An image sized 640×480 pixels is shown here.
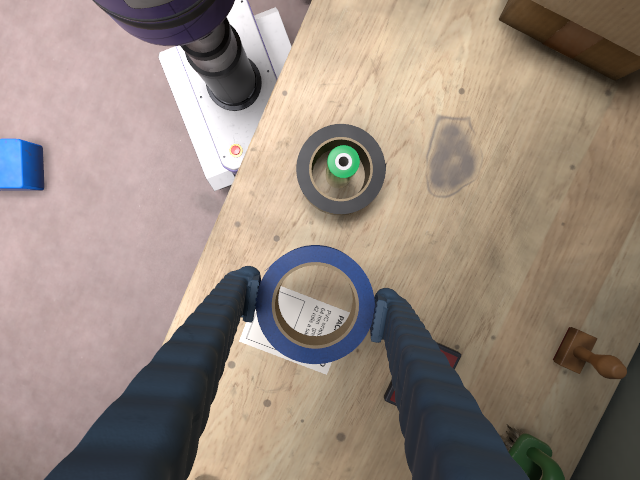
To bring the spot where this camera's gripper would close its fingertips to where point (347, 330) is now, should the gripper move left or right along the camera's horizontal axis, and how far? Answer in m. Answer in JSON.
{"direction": "right", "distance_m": 0.030}

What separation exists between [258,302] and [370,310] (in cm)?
10.6

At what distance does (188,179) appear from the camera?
52.22 inches

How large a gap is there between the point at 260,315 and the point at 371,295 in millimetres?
106

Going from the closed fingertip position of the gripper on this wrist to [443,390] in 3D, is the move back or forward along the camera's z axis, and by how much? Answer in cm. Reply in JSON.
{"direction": "back", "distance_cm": 18.0}

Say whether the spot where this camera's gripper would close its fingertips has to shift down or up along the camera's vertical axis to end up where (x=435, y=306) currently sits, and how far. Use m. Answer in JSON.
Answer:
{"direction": "down", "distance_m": 0.037}

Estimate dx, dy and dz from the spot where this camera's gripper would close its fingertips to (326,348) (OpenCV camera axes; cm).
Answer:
(1.1, 4.2, -1.2)

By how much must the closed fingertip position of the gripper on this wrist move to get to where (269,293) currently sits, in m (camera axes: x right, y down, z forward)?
(-0.043, -0.011, -0.014)

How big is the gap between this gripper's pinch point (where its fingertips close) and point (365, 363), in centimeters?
20.8

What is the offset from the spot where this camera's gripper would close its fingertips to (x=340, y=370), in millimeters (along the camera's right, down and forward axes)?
(35, 134, 152)

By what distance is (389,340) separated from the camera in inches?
8.57

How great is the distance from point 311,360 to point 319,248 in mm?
107

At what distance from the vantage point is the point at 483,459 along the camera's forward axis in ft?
0.265

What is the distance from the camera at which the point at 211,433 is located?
453 mm

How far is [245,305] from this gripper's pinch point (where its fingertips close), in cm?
7.0

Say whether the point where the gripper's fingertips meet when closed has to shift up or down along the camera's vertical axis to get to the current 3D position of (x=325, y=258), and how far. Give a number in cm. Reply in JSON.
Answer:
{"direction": "up", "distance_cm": 4.4}

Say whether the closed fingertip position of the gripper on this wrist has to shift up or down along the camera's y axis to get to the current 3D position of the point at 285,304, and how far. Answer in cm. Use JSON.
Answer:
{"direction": "down", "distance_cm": 3.4}

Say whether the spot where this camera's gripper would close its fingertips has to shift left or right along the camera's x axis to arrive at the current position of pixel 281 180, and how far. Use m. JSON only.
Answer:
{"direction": "left", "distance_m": 0.051}

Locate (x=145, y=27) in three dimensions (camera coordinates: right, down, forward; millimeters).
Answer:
(-319, -388, 550)

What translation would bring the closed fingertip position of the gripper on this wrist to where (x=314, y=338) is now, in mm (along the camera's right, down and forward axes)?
(-1, 38, 6)
